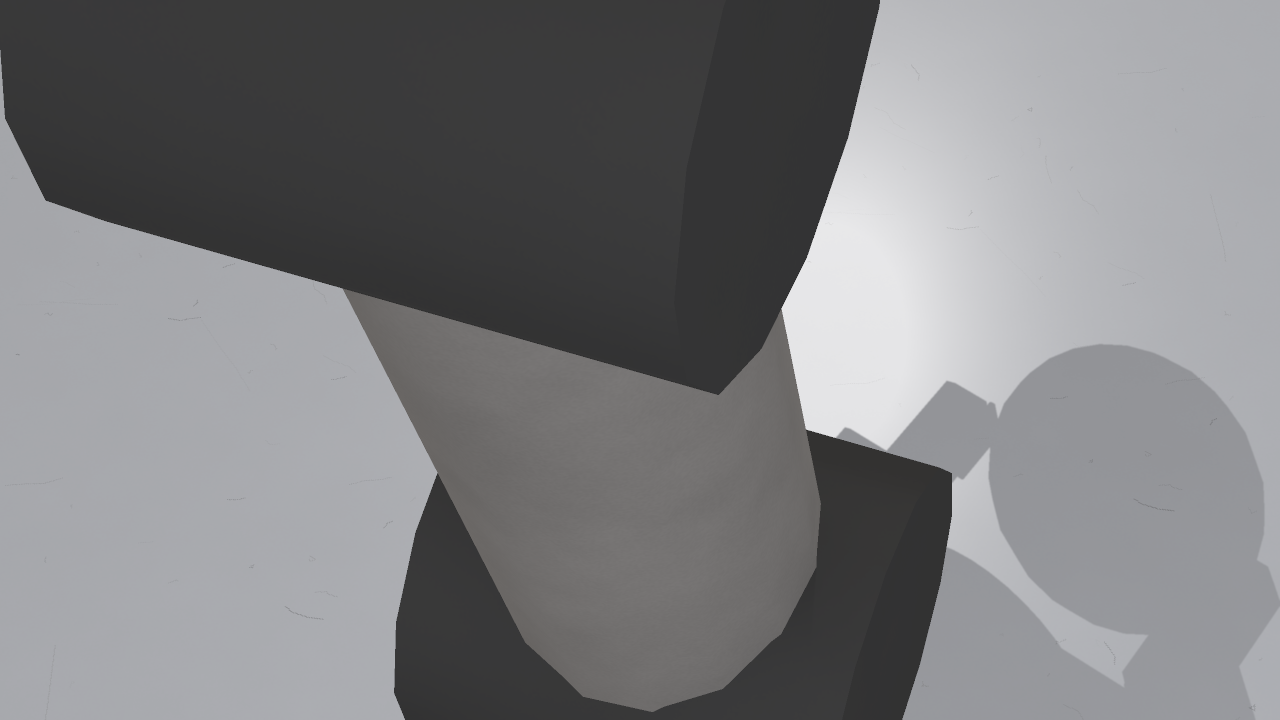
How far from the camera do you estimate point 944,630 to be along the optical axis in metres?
0.84

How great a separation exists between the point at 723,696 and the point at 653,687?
17mm

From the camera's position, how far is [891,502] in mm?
604

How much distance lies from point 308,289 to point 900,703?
1.102ft

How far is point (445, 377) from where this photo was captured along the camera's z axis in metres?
0.46

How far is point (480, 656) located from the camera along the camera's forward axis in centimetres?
61.2

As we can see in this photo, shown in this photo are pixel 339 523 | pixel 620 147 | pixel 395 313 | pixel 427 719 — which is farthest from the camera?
pixel 339 523

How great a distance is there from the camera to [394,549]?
85.8 centimetres

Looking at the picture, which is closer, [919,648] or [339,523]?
[919,648]

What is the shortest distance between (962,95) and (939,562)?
14.38 inches

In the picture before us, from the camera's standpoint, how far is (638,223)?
1.198 ft

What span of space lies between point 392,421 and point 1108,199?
255 millimetres

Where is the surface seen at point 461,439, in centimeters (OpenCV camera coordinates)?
(-3.0, 1.3, 48.0)

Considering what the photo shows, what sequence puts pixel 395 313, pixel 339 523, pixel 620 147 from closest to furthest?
pixel 620 147
pixel 395 313
pixel 339 523

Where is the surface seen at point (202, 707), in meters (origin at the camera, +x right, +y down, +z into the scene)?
(-0.126, 0.100, 0.819)

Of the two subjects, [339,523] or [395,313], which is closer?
[395,313]

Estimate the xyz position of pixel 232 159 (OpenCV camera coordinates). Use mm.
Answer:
(-55, -27, 384)

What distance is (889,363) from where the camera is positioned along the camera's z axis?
0.91 meters

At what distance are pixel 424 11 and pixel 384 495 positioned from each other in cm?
51.7

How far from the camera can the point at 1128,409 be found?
89.4 centimetres

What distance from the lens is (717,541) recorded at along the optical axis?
531 millimetres

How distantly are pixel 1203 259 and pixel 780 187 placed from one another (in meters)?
0.56

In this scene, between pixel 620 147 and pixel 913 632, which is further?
pixel 913 632
